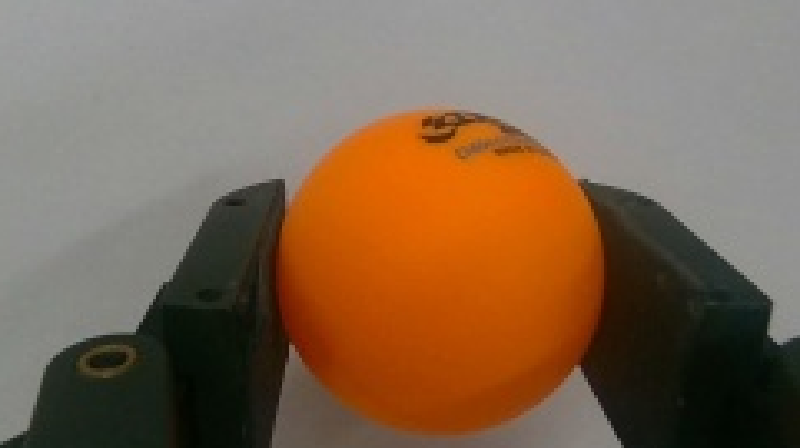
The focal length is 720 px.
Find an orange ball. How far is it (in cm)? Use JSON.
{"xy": [439, 253], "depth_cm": 6.7}
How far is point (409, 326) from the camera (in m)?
0.068
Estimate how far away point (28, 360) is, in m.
0.124
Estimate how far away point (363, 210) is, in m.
0.070
